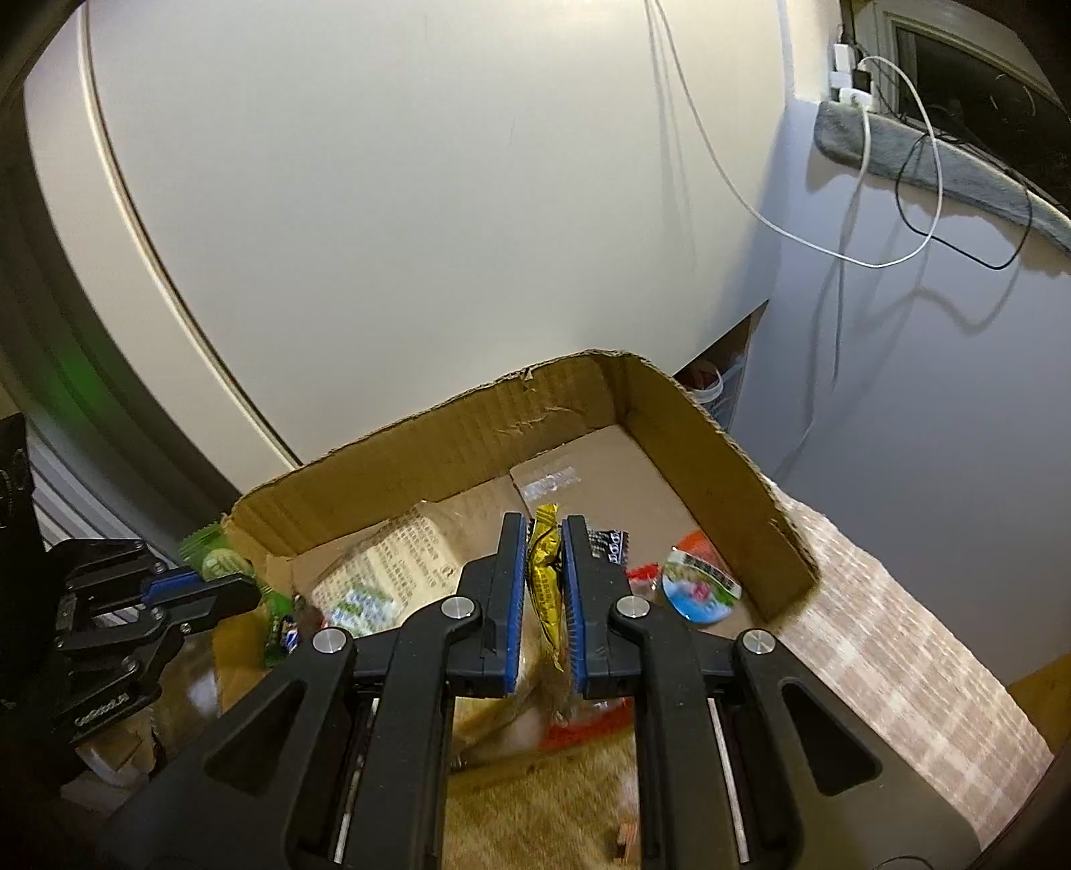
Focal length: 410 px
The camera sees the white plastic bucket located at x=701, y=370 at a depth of 62.3 centimeters.
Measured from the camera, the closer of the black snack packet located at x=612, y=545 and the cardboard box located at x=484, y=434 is the black snack packet.
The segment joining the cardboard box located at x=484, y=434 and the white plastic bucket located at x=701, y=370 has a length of 49.6 centimeters.
